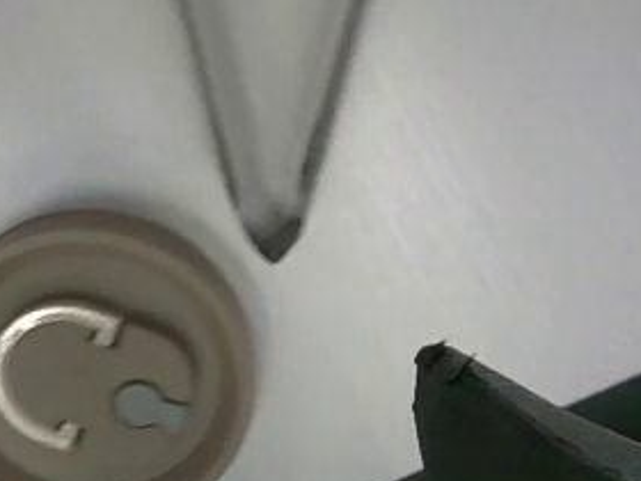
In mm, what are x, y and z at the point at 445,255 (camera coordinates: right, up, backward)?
(41, -5, -315)

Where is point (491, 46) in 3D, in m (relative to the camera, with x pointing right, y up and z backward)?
(0.053, 0.061, -0.296)

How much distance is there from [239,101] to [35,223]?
0.259ft

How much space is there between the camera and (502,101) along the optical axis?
302mm

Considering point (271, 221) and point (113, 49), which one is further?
point (271, 221)

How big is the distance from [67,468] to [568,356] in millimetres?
181

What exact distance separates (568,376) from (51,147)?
0.198m

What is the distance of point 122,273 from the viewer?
28.8cm

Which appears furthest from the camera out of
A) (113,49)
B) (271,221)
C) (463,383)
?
(271,221)

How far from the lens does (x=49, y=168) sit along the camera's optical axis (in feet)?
0.957

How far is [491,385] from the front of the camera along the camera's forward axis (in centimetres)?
12.5

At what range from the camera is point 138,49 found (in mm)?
284

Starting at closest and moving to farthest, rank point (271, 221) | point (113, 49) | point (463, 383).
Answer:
1. point (463, 383)
2. point (113, 49)
3. point (271, 221)

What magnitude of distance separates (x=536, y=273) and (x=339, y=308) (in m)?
0.067

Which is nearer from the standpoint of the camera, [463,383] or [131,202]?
[463,383]

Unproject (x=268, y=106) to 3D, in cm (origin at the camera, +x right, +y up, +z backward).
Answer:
(-1.7, 4.4, -29.4)

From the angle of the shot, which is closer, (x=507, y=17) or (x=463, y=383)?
(x=463, y=383)

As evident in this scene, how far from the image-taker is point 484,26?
29.4 centimetres

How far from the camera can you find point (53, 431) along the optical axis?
0.302 metres

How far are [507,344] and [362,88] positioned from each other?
10.5cm

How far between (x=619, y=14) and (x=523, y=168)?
0.055 metres

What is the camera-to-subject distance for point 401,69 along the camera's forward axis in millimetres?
295

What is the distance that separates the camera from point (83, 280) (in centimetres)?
28.8
